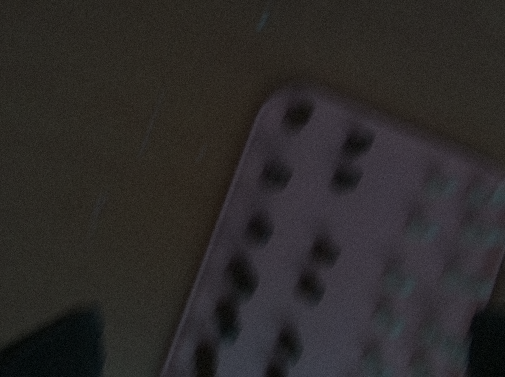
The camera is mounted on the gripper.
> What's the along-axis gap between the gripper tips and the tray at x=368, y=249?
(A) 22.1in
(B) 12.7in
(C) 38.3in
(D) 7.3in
(D) 7.3in
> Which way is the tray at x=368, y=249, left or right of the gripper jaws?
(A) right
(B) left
(A) right
